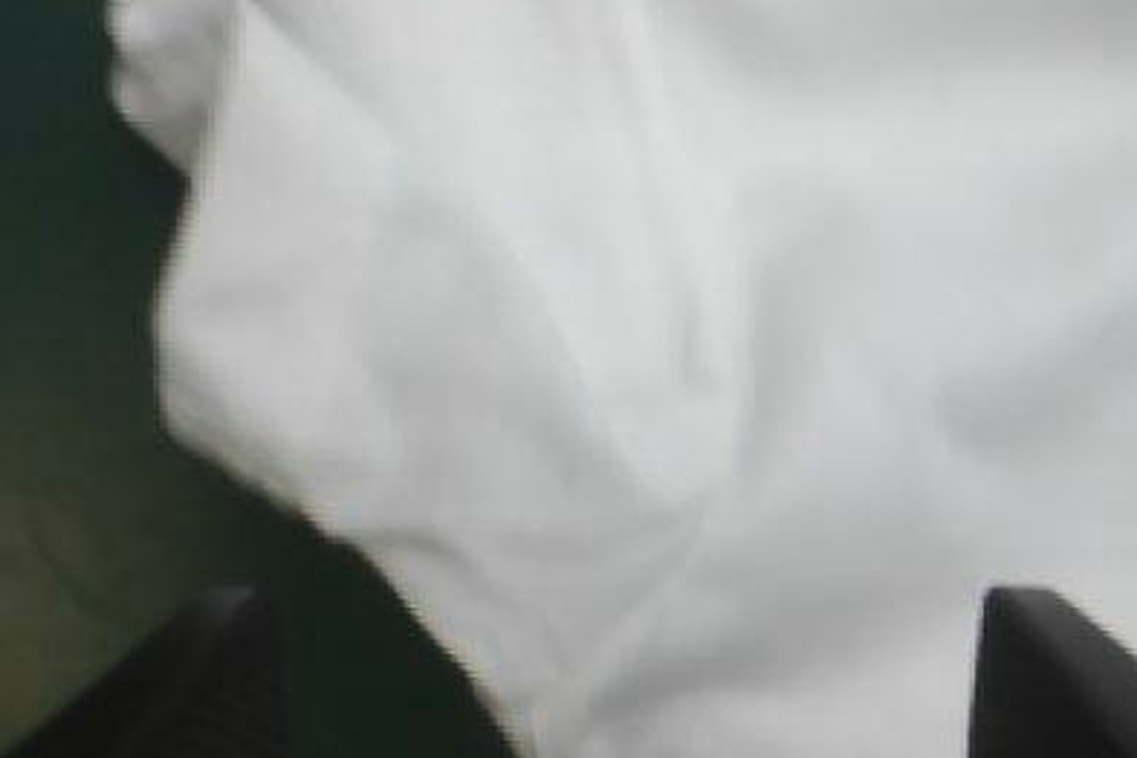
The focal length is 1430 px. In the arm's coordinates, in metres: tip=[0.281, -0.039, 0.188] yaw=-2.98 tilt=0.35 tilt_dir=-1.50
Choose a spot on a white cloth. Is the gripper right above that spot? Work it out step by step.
White cloth: pixel (823, 166)
Going straight down, the gripper lands at: (620, 534)
Gap right in the image: about 0.033 m
Gap up in the image: about 0.051 m
Image right, in the arm's axes = (cos(yaw), sin(yaw)) = (cos(-2.98), sin(-2.98)) = (-0.987, -0.161)
Image up, in the arm's axes = (-sin(yaw), cos(yaw)) = (0.161, -0.987)
Move = gap right * image right + gap up * image up = 0.033 * (-0.987, -0.161) + 0.051 * (0.161, -0.987) = (-0.024, -0.056) m
Goal = tip + move = (0.281, -0.039) + (-0.024, -0.056) = (0.257, -0.095) m
Distance to move = sqrt((-0.024)^2 + (-0.056)^2) = 0.061 m
Lined up (within 0.02 m)? 0.061 >= 0.02, so no
